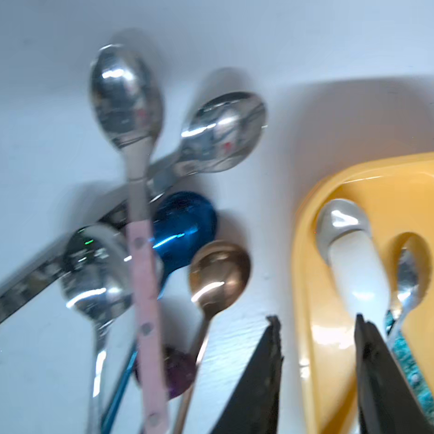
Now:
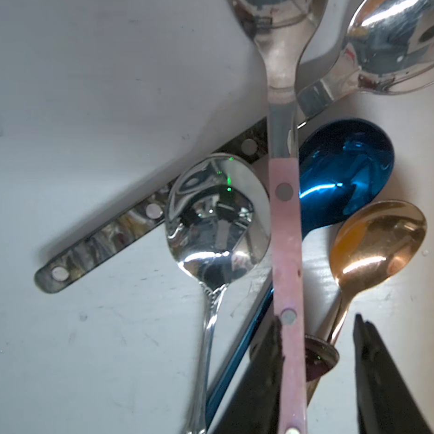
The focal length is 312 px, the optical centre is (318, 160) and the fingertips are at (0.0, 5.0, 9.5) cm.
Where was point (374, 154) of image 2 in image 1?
[204, 212]
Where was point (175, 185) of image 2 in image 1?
[65, 248]
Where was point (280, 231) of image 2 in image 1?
[136, 270]
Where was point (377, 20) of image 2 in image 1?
[195, 131]
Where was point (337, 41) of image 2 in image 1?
[179, 144]
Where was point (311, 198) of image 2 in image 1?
[163, 248]
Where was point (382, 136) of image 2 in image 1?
[207, 200]
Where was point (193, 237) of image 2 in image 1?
[76, 282]
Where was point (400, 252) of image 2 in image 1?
[230, 276]
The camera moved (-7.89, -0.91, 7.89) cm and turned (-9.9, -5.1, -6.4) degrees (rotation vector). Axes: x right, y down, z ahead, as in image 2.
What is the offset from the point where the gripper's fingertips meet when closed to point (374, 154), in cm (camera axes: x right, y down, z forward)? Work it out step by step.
In image 1: (204, 212)
Lens distortion: small
Corrected for the turn = (204, 212) rotated by (9.9, 5.1, 6.4) degrees = (234, 146)
Disparity in x = 234 - 374 = -140 px
Pixels from centre = 234 - 318 = -84 px
Depth = (focal length * move right - pixels from centre * move ahead) / disparity = (312 * (-7.89) - (-84) * 7.89) / (-140) = (-2461.68 - (-662.76)) / (-140) = -1798.92 / (-140) = 12.8 cm
Right of the camera = (x - centre x) * depth / focal length = (374 - 318) * 12.8 / 312 = 2.3 cm
Down from the camera = (y - centre y) * depth / focal length = (154 - 160) * 12.8 / 312 = -0.2 cm
From the fingertips = (right, down, depth) - fingertips = (2.3, -0.2, 12.8) - (0.0, 5.0, 9.5) = (2.3, -5.2, 3.3) cm
Is that point where the fingertips would close? no
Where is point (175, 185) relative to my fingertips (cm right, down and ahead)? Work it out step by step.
In image 1: (65, 248)
Lens distortion: small
Corrected for the turn = (65, 248) rotated by (9.9, 5.1, 6.4) degrees = (109, 164)
Disparity in x = 109 - 175 = -66 px
Pixels from centre = 109 - 318 = -209 px
Depth = (focal length * move right - pixels from centre * move ahead) / disparity = (312 * (-7.89) - (-209) * 7.89) / (-66) = (-2461.68 - (-1649.01)) / (-66) = -812.67 / (-66) = 12.3 cm
Right of the camera = (x - centre x) * depth / focal length = (175 - 318) * 12.3 / 312 = -5.6 cm
Down from the camera = (y - centre y) * depth / focal length = (185 - 160) * 12.3 / 312 = 1.0 cm
From the fingertips = (right, down, depth) - fingertips = (-5.6, 1.0, 12.3) - (0.0, 5.0, 9.5) = (-5.6, -4.0, 2.8) cm
Is that point where the fingertips would close? no
